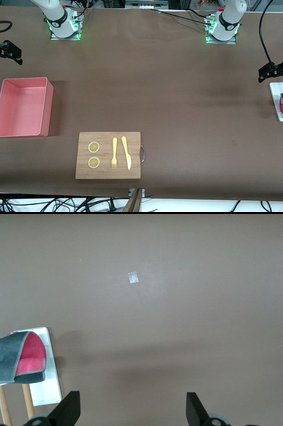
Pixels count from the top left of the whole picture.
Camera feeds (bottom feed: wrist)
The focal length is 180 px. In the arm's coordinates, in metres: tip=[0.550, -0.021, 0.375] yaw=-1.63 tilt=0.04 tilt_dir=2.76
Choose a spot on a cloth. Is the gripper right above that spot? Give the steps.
Cloth: pixel (21, 358)
Where the gripper would land: (143, 332)
Offset right in the image ≈ -0.304 m
Offset up in the image ≈ -0.044 m
Image right, in the arm's axes = (cos(yaw), sin(yaw)) = (cos(-1.63), sin(-1.63)) = (-0.059, -0.998)
Image up, in the arm's axes = (-sin(yaw), cos(yaw)) = (0.998, -0.059)
Move = offset right * image right + offset up * image up = -0.304 * (-0.059, -0.998) + (-0.044) * (0.998, -0.059) = (-0.026, 0.306) m
Goal = tip + move = (0.550, -0.021) + (-0.026, 0.306) = (0.524, 0.285) m
Length of the move = sqrt((-0.026)^2 + 0.306^2) = 0.307 m
Lined up (within 0.02 m)? 0.307 >= 0.02, so no
